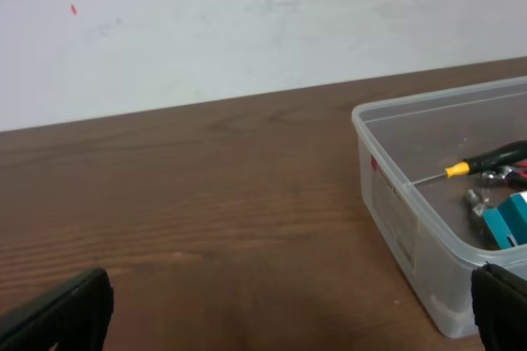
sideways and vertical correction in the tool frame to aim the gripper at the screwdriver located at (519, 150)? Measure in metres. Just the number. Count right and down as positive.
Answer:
(+0.222, +0.074)
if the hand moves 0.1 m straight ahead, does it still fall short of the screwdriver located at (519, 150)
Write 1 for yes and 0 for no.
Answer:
1
